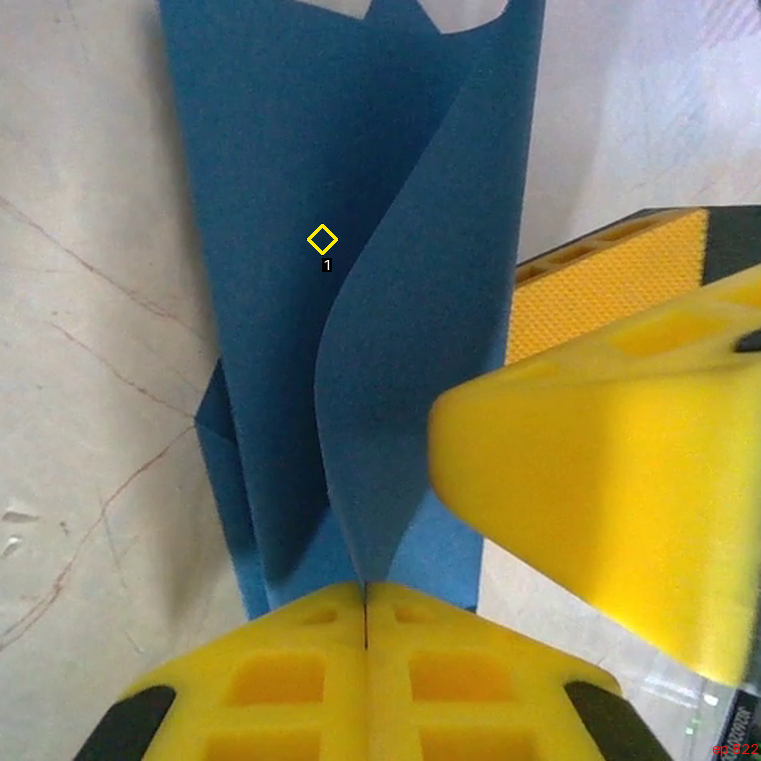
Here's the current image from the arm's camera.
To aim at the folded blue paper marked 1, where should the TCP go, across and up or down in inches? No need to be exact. 0 to the left; 2 up
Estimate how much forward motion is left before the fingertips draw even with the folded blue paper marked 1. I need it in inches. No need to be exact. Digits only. 1
